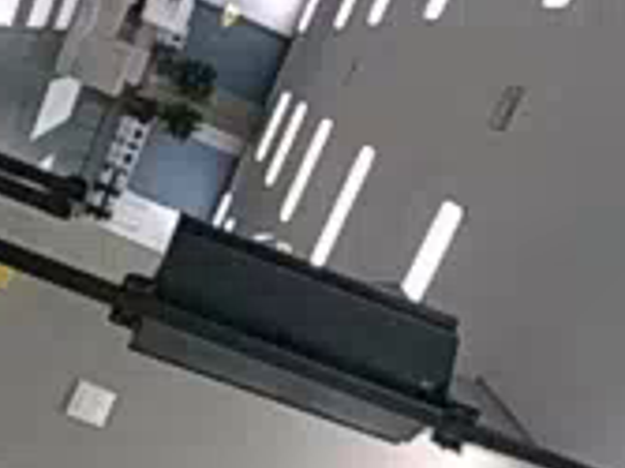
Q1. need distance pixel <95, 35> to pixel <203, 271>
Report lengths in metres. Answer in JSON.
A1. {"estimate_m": 5.129}

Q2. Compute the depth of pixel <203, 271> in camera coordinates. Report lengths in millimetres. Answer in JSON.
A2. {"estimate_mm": 1759}

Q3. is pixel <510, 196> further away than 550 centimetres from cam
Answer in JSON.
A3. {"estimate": false}

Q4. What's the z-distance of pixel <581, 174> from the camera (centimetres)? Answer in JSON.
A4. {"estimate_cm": 336.1}

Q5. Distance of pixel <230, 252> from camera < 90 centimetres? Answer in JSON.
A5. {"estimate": false}

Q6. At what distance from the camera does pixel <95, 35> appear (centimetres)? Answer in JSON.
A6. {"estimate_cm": 636.3}

